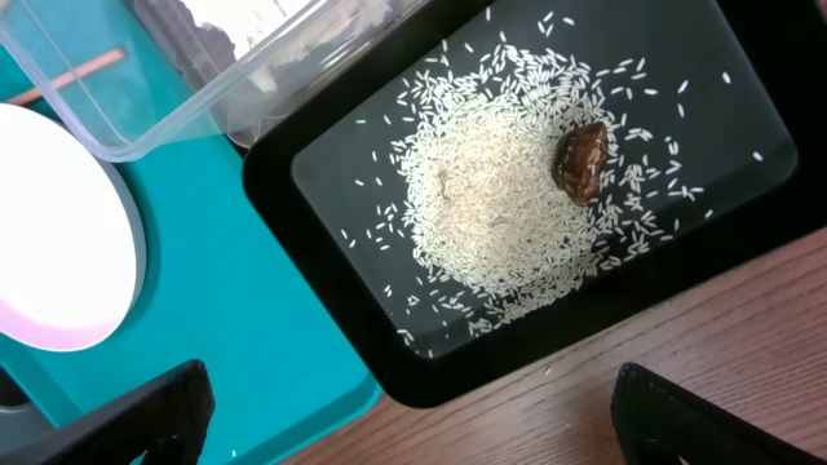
the black tray at (768, 221) L-R distance from jaws = right: 18 centimetres
